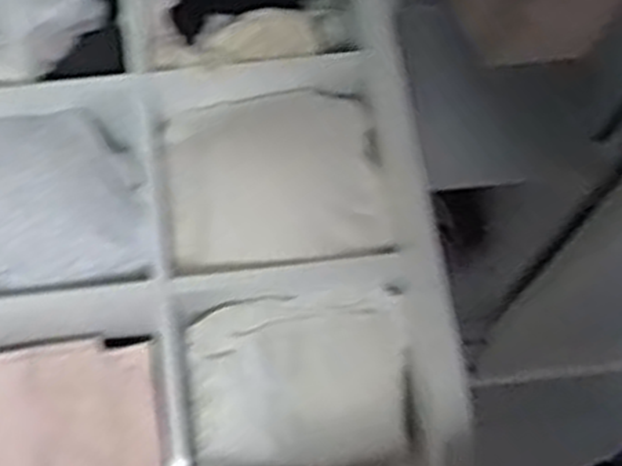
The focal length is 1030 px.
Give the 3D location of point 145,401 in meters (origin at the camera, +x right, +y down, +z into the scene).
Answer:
(-0.100, 0.102, 0.613)

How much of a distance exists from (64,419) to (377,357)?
7.46 inches

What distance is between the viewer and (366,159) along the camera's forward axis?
0.643m

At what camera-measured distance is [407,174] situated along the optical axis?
2.054 ft

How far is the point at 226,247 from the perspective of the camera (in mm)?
620

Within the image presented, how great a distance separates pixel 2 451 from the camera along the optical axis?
59.3 centimetres

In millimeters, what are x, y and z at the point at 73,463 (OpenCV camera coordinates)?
(-139, 136, 595)

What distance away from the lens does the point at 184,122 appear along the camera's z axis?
0.653 meters

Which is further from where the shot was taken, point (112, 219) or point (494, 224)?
point (494, 224)

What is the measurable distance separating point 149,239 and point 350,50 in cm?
18.0

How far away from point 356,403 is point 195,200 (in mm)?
156

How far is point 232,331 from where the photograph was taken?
61.0 cm

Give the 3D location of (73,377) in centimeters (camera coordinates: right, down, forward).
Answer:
(-14.2, 8.6, 60.6)

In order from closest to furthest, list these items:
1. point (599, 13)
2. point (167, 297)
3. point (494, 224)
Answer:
point (167, 297), point (599, 13), point (494, 224)

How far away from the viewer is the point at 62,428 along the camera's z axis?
597 mm

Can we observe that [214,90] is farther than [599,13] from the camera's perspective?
No

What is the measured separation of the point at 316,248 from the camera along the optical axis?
62.0cm

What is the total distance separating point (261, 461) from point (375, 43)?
26.8 centimetres

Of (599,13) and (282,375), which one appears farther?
(599,13)

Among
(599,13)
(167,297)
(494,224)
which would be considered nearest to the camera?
(167,297)

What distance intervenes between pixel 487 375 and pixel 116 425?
106.9 centimetres

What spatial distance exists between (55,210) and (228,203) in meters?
0.104

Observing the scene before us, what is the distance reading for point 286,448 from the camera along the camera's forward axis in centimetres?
58.7
